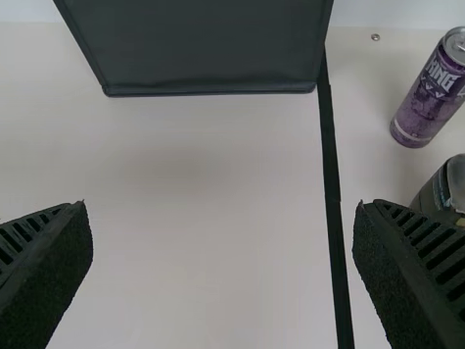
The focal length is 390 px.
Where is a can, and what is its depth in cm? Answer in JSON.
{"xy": [463, 57], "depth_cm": 37.6}
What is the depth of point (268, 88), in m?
0.527
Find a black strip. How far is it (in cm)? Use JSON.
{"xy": [324, 96], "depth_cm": 53.6}
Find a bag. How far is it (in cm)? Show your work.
Pixel: (163, 23)
Edges: (67, 24), (327, 24)
Span in pixels = 327 - 67 = 260 px
Physical span: about 28.7 cm
Depth = focal length * physical span / span in pixels = 390 * 28.7 / 260 = 43.0 cm
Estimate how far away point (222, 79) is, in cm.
51.1
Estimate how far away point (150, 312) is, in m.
0.412
